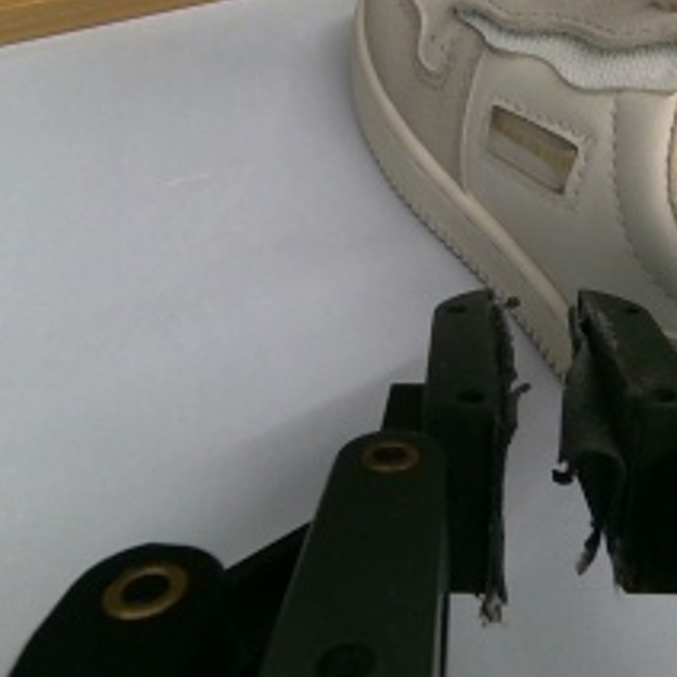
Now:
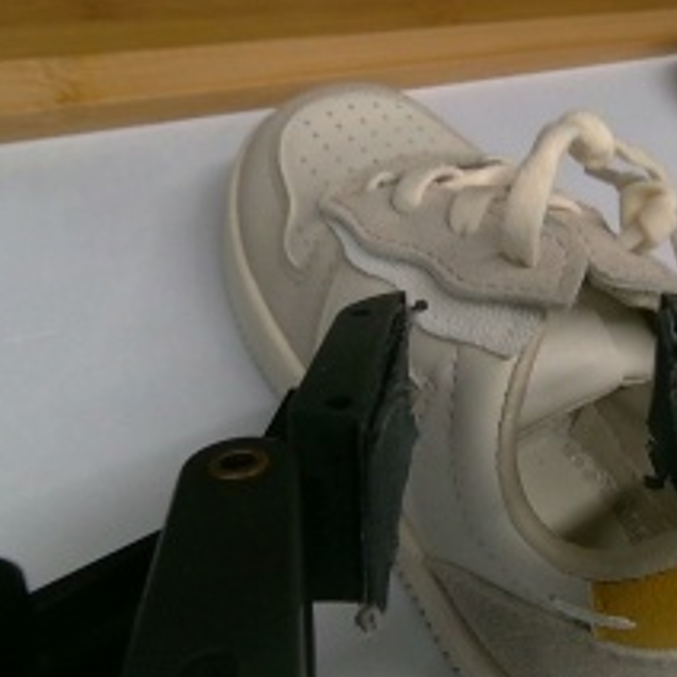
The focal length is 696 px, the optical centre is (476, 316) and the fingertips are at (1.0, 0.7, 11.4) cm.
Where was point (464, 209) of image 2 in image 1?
out of view
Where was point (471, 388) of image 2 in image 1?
[633, 131]
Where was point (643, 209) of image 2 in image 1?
out of view
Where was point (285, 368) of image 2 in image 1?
[428, 180]
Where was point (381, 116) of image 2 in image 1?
out of view
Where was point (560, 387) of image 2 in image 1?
out of view
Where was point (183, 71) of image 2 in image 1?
out of view
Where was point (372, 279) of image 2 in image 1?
[516, 57]
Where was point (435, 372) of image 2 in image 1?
[593, 127]
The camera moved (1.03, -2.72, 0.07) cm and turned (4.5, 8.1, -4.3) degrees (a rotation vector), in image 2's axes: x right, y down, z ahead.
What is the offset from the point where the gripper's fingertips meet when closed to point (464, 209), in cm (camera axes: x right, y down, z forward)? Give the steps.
Match in image 1: out of view, so can't triangulate
Depth ≈ 11.2 cm
Right of the camera = (x - centre x) * depth / focal length = (464 - 476) * 11.2 / 696 = -0.2 cm
Down from the camera = (y - centre y) * depth / focal length = (209 - 316) * 11.2 / 696 = -1.7 cm
Offset = (right, down, depth) - fingertips = (-0.2, -1.7, 11.2) - (1.0, 0.7, 11.4) = (-1.2, -2.4, -0.2) cm
Is that point where the fingertips would close? no
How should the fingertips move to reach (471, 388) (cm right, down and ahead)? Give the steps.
Match in image 1: (633, 131)
Lens distortion: small
Corrected for the turn = (633, 131) rotated by (-4.5, -8.1, 4.3) degrees = (541, 200)
Disparity in y = 200 - 388 = -188 px
Pixels from centre = 200 - 316 = -116 px
Depth = (focal length * move down - pixels from centre * move ahead) / disparity = (696 * (-2.72) - (-116) * 0.07) / (-188) = (-1893.12 - (-8.12)) / (-188) = -1885 / (-188) = 10.0 cm
Right of the camera = (x - centre x) * depth / focal length = (471 - 476) * 10.0 / 696 = -0.1 cm
Down from the camera = (y - centre y) * depth / focal length = (388 - 316) * 10.0 / 696 = 1.0 cm
Offset = (right, down, depth) - fingertips = (-0.1, 1.0, 10.0) - (1.0, 0.7, 11.4) = (-1.1, 0.3, -1.4) cm
Is that point where the fingertips would close? yes
